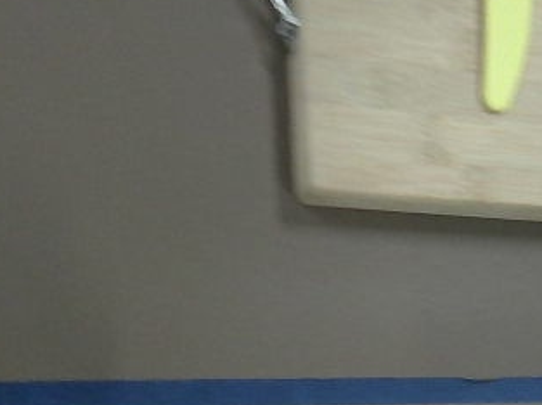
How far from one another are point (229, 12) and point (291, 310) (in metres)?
0.118

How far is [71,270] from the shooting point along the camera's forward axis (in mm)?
277

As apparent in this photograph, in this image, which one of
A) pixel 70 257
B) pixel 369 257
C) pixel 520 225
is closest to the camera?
pixel 70 257

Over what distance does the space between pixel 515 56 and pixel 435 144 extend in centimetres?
5.4

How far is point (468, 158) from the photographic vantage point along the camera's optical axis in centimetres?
31.1

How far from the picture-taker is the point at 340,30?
0.310 m

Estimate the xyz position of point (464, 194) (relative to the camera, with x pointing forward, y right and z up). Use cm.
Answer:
(30.7, 7.4, 0.3)

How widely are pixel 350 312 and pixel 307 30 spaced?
0.107 metres

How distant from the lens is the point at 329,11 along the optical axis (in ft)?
1.022

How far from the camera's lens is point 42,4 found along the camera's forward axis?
300mm

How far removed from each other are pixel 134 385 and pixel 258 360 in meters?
0.045

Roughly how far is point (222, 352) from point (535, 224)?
0.141 metres

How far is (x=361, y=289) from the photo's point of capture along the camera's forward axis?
30.2 centimetres

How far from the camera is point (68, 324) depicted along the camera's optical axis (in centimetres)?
27.2

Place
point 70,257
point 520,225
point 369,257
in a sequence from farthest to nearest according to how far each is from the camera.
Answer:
point 520,225 > point 369,257 > point 70,257

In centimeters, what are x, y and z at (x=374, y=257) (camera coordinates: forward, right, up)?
(30.7, 4.0, -2.1)

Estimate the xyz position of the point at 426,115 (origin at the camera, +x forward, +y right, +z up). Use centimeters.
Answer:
(31.0, 6.0, 3.3)

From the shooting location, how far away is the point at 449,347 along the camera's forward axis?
0.305 meters

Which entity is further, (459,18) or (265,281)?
(459,18)

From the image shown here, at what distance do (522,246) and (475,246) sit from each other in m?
0.021

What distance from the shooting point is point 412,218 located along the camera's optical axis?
31.5cm

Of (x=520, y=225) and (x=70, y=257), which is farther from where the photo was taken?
(x=520, y=225)

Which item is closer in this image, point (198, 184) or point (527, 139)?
point (198, 184)
